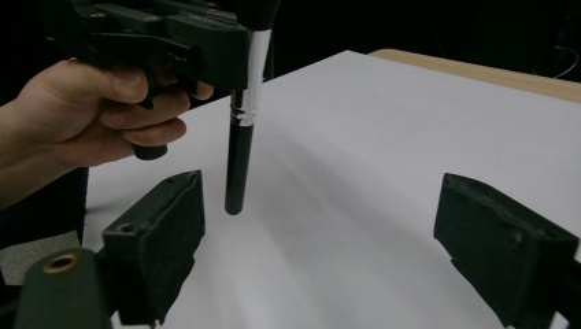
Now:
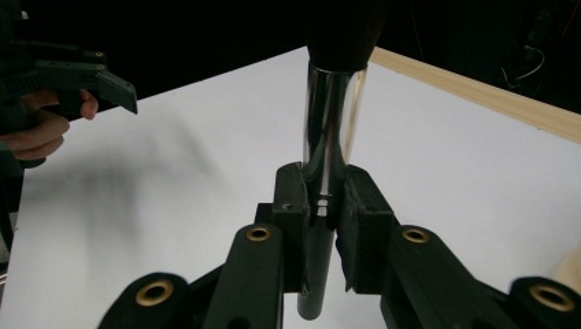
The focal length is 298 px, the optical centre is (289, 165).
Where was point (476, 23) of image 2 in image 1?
[499, 28]
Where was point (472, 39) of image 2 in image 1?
[496, 44]
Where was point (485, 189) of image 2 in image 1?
[538, 162]
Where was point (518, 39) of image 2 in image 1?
[547, 39]
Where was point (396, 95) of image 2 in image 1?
[429, 87]
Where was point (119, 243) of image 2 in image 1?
hidden
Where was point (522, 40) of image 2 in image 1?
[551, 41]
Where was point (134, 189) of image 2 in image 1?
hidden
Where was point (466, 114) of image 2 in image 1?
[505, 98]
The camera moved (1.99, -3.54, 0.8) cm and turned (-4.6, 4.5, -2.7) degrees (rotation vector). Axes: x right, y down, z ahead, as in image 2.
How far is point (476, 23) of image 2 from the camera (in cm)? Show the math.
Match in image 1: (499, 28)
Lens distortion: small
Corrected for the turn = (499, 28) rotated by (4.6, -4.5, 2.7) degrees = (479, 16)
Parallax in y = 16 − 23 = -7 px, too small to triangulate
Depth by eye ≈ 120.8 cm
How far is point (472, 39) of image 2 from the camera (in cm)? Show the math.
Match in image 1: (496, 44)
Lens distortion: small
Corrected for the turn = (496, 44) rotated by (4.6, -4.5, 2.7) degrees = (475, 32)
Parallax in y = 32 − 39 = -7 px, too small to triangulate
Depth by eye ≈ 123.6 cm
